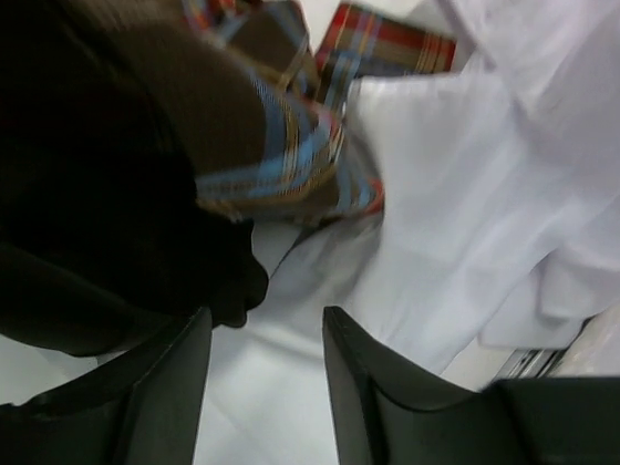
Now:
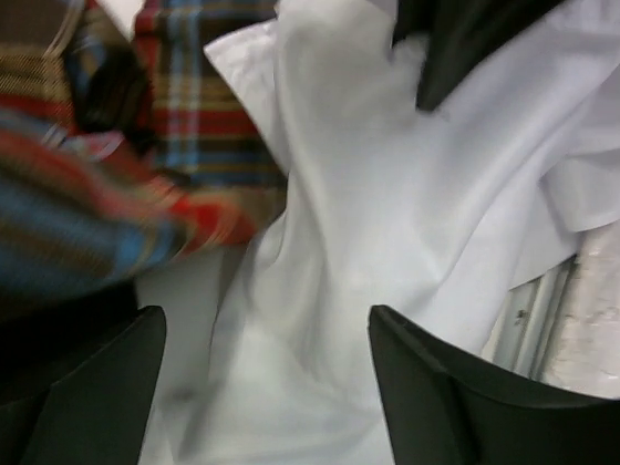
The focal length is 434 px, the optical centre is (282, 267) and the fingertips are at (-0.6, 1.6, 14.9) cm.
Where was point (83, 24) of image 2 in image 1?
[301, 64]
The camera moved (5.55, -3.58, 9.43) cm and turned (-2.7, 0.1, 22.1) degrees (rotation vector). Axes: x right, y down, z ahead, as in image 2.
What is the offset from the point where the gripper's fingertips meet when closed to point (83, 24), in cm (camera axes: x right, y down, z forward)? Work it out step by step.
In image 1: (301, 64)
Lens distortion: small
Corrected for the turn = (301, 64) rotated by (2.7, -0.1, -22.1) degrees = (217, 47)
Shift in x = 217 - 83 = 134 px
Pixels from centre = 217 - 282 = -65 px
Depth = (focal length × move right - pixels from centre × move ahead) / shift = (434 × 5.55 - (-65) × 9.43) / 134 = (2408.7 - (-612.95)) / 134 = 3021.65 / 134 = 22.5 cm
Right of the camera ≈ -10.5 cm
Down from the camera ≈ -12.8 cm
From the fingertips = (right, down, depth) - fingertips = (-10.5, -12.8, 22.5) - (-0.6, 1.6, 14.9) = (-9.9, -14.4, 7.6) cm
Would the fingertips close on that exact spot? no
